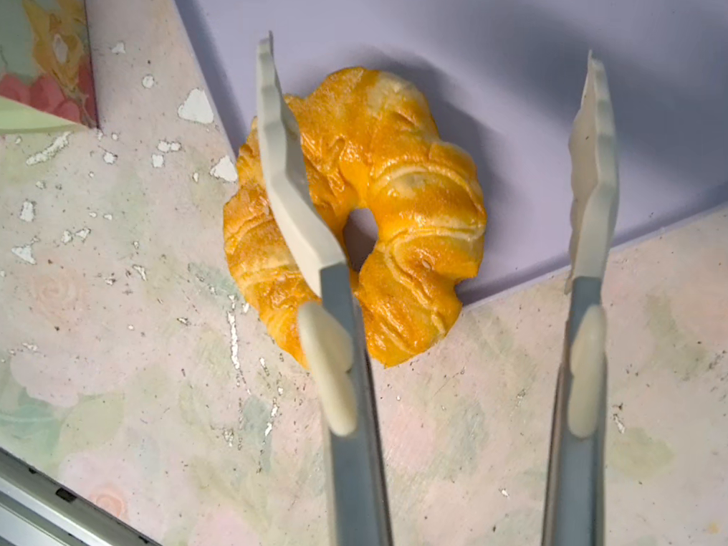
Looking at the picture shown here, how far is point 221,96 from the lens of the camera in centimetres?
30.4

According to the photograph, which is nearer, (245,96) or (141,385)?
(245,96)

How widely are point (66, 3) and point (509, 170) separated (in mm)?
253

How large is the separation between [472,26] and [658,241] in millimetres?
145

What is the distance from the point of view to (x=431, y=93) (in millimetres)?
275

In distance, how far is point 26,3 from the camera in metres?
0.298

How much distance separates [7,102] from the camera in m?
0.294

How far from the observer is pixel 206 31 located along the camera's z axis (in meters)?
0.310

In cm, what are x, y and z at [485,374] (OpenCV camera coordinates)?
(7.2, 5.6, 27.1)

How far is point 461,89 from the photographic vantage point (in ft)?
0.887

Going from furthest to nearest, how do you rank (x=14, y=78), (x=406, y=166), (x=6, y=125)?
(x=6, y=125), (x=14, y=78), (x=406, y=166)

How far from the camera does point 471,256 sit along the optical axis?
23.7 centimetres

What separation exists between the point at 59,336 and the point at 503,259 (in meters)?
0.284

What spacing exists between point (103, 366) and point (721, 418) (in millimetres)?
379

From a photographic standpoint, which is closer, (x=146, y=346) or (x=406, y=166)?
(x=406, y=166)

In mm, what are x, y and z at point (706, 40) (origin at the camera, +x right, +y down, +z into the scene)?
(174, -111, 235)

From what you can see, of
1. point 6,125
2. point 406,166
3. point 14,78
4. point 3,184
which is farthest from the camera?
point 3,184

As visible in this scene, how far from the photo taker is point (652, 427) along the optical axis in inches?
9.59

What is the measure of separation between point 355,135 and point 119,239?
17.2 centimetres

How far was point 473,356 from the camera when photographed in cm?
27.3

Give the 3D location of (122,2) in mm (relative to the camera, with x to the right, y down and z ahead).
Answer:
(-128, -137, 329)

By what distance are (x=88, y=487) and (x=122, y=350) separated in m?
0.094

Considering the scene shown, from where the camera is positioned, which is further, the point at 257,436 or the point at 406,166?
the point at 257,436
